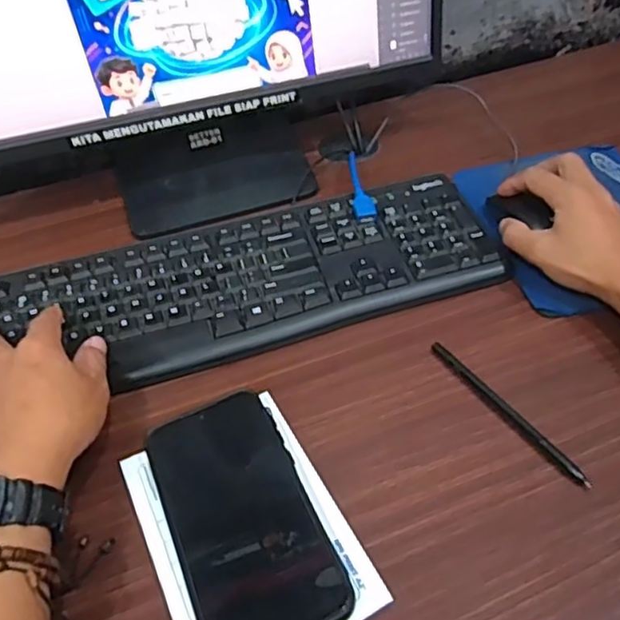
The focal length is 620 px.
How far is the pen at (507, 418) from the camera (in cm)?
41.3
